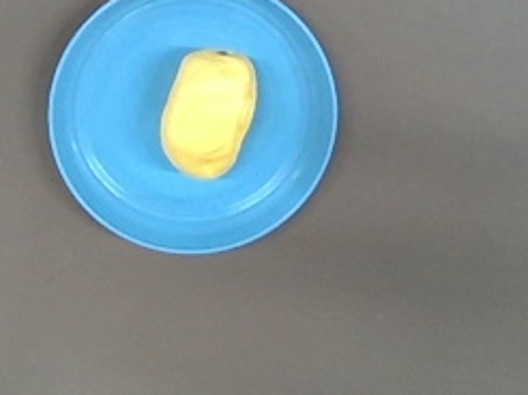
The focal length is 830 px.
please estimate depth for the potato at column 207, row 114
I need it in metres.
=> It's roughly 0.544m from the lens.
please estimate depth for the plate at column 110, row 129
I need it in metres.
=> It's roughly 0.583m from the lens.
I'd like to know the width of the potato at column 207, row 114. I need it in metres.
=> About 0.057m across.
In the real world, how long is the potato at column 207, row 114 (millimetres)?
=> That's around 88mm.
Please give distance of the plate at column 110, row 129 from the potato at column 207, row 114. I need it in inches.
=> Roughly 3.1in in a straight line.
